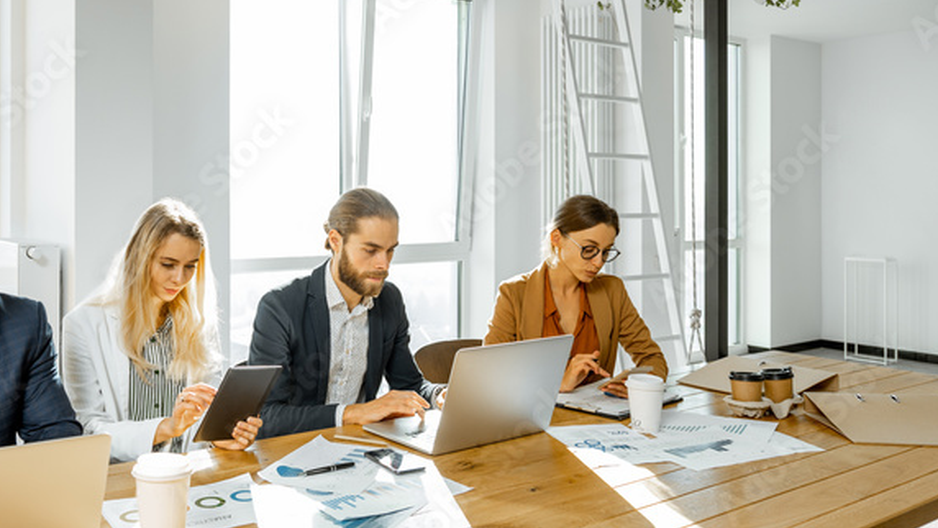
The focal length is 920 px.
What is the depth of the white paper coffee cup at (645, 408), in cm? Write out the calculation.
Endpoints: (645, 373), (645, 433)
Physical span ≈ 13.9 cm
Apparent span = 433 − 373 = 60 px
Depth = focal length × physical span ÷ apparent span = 920 × 13.9 ÷ 60 = 213.1 cm
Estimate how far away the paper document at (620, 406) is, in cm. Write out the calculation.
Endpoints: (556, 399), (682, 400)
Physical span ≈ 33.4 cm
Apparent span = √((682 − 556)² + (400 − 399)²) = 126 px
Depth = focal length × physical span ÷ apparent span = 920 × 33.4 ÷ 126 = 243.9 cm
